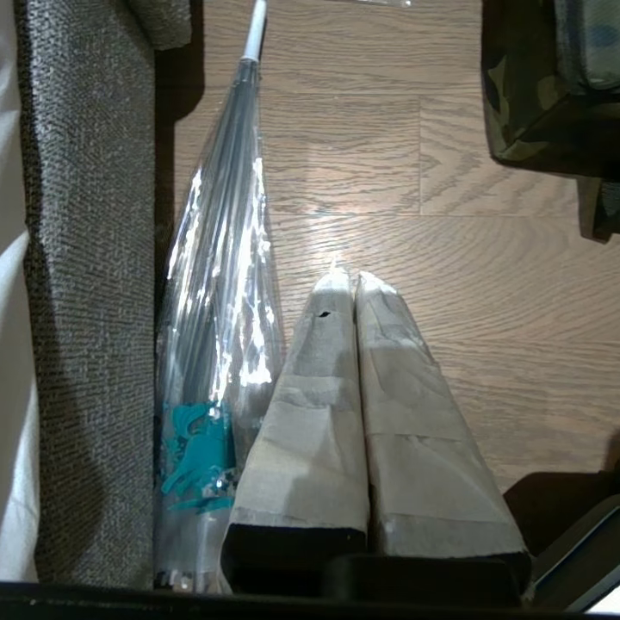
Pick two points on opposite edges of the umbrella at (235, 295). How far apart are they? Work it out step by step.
True span ≈ 10.8 cm
Edges: (165, 294), (275, 296)
Apparent span = √((275 - 165)² + (296 - 294)²) = 110 px
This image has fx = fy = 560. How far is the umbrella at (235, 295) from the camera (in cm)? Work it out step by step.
Depth = focal length × true span / apparent span = 560 × 10.8 / 110 = 55.0 cm
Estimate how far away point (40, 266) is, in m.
0.291
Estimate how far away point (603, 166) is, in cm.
56.3
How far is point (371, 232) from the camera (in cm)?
59.3
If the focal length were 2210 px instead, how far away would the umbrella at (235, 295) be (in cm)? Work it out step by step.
Depth = focal length × true span / apparent span = 2210 × 10.8 / 110 = 217.0 cm
